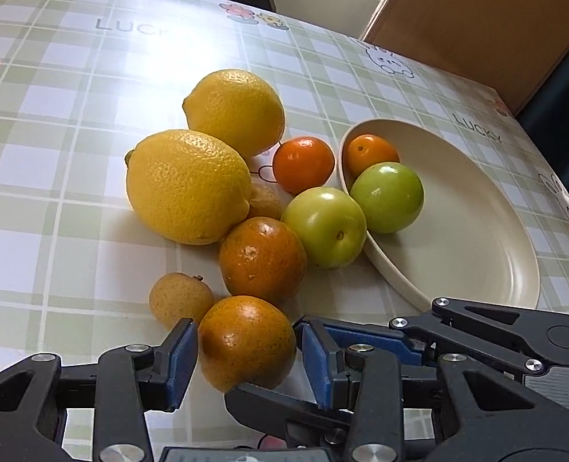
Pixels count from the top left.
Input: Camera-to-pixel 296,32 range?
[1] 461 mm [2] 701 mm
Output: [1] 461 mm
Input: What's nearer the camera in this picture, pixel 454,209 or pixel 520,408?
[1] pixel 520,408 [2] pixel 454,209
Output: [1] pixel 520,408
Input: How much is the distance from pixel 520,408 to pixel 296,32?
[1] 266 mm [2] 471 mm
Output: [2] 471 mm
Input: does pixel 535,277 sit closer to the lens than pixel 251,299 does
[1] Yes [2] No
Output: [2] No
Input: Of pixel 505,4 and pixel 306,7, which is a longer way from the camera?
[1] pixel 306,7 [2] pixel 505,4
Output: [1] pixel 306,7
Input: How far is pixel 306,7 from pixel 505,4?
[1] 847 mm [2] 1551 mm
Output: [1] 847 mm
